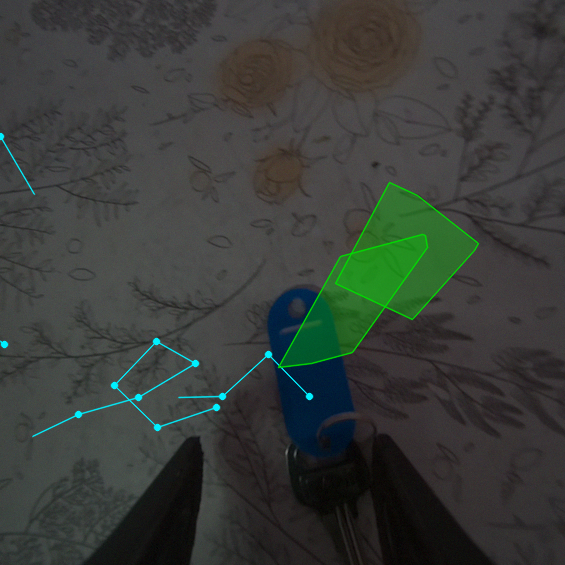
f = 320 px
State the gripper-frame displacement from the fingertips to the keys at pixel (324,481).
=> 1.2 centimetres to the right / 0.9 centimetres down / 0.2 centimetres back
